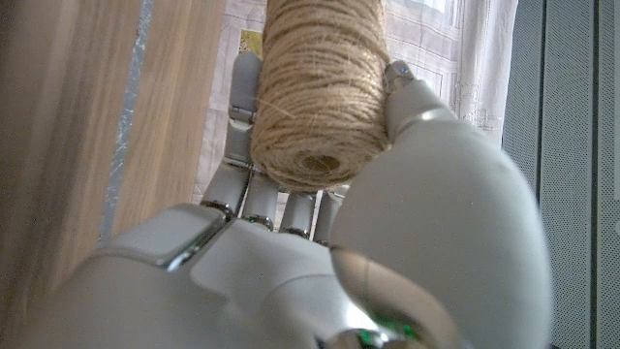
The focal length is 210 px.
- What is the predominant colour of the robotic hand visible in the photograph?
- The robotic hand is predominantly white.
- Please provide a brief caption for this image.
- Robotic hand grasping a spool of twine
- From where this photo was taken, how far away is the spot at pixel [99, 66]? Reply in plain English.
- Somewhere near 18.2 centimeters.
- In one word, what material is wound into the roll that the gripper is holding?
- Twine
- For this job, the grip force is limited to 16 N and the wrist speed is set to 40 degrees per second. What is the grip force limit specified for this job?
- The grip force limit is 16 N.
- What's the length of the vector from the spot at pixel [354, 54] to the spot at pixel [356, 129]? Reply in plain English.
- Best guess: 3.0 centimeters.
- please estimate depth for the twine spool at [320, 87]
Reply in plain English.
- That's 8.7 centimeters.
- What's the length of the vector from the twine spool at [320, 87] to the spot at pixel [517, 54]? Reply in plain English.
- Around 185.5 centimeters.
